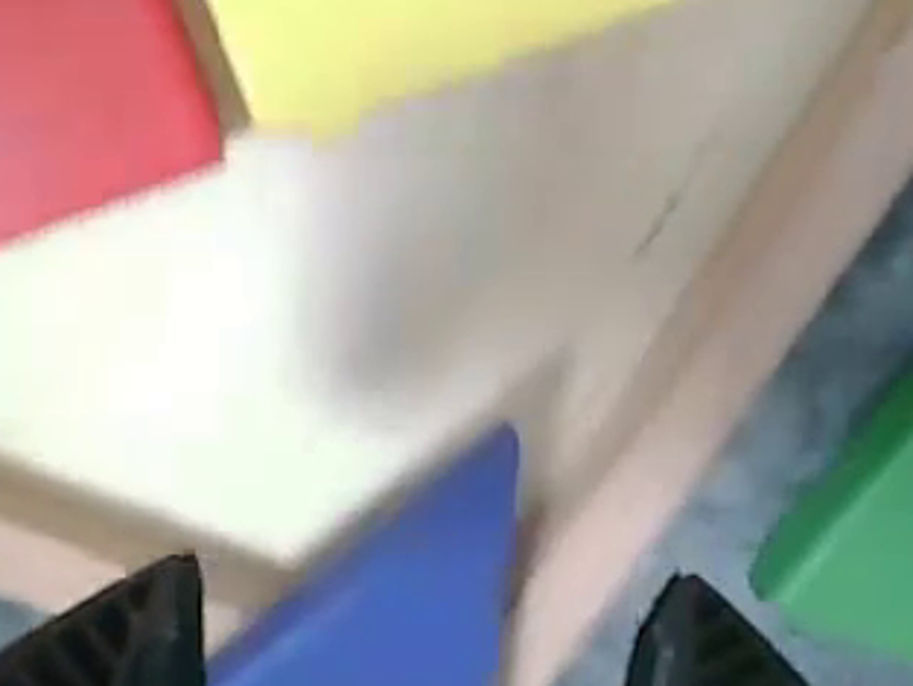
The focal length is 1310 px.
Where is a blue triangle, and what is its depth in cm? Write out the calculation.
Pixel: (380, 667)
Edges: (240, 638), (497, 672)
Span in pixels = sqrt((497 - 240)**2 + (672 - 638)**2) = 259 px
Physical span ~ 3.0 cm
Depth = focal length * physical span / span in pixels = 1310 * 3.0 / 259 = 15.2 cm
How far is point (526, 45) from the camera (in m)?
0.125
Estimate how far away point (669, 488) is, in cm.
14.6
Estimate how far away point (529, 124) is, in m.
0.134
